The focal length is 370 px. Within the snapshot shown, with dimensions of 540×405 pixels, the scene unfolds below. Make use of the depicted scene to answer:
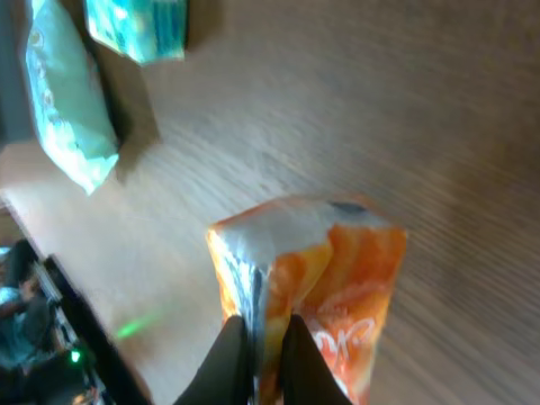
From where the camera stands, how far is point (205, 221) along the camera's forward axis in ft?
0.69

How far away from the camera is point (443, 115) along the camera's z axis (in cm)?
10.4

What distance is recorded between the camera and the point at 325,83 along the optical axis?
0.13 metres

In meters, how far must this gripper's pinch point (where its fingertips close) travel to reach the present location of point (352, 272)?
0.03

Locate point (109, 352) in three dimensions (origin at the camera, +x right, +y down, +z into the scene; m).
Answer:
(-0.202, 0.189, 0.451)

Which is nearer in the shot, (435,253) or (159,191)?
(435,253)

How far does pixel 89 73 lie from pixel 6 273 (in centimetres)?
194.8

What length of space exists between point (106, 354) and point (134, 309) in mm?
154

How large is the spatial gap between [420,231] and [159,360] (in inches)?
11.89

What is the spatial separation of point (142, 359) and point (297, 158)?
0.33 meters

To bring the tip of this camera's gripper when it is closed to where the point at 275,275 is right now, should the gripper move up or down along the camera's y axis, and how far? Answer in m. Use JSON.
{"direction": "up", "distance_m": 0.020}

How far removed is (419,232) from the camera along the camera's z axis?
0.12m

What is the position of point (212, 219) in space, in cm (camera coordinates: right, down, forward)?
(-3.3, 1.0, 20.5)

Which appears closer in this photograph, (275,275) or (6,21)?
(275,275)

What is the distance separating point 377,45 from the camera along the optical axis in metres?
0.11

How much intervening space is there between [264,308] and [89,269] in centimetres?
41.5

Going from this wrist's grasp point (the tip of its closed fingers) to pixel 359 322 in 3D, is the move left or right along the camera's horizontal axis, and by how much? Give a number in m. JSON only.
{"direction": "right", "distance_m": 0.030}

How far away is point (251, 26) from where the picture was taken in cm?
14.5

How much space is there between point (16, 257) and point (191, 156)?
78.76 inches

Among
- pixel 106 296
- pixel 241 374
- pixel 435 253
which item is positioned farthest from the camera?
pixel 106 296

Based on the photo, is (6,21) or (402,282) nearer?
(402,282)

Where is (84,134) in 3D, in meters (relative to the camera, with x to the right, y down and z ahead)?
(-0.118, -0.043, 0.227)

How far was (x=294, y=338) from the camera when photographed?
0.256 feet

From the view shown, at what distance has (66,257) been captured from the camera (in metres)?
0.49

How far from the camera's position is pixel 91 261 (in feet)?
1.34

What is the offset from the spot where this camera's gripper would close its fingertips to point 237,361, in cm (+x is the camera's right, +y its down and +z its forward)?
(-0.3, -0.4, -2.5)

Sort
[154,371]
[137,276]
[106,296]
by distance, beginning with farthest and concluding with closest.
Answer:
[106,296], [154,371], [137,276]
